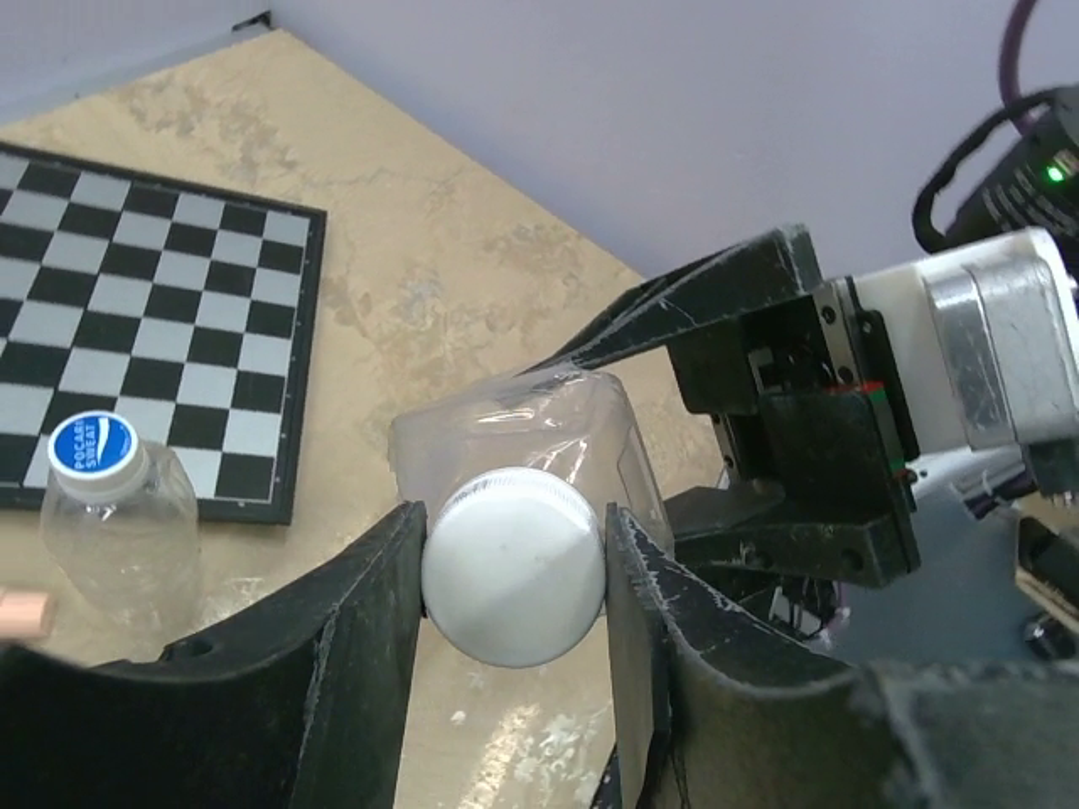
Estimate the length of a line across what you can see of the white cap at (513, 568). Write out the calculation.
Physical size: about 4.1 cm
Opposite edges: (513, 467), (513, 666)
Apparent size = 666 - 467 = 199 px
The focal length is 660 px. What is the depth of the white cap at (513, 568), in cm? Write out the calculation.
Distance = focal length * physical size / apparent size = 660 * 4.1 / 199 = 13.6 cm
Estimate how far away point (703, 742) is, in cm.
5.3
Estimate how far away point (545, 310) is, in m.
0.68
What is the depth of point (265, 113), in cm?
68.8
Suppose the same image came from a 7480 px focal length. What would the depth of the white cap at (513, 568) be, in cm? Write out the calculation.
Distance = focal length * physical size / apparent size = 7480 * 4.1 / 199 = 154.1 cm
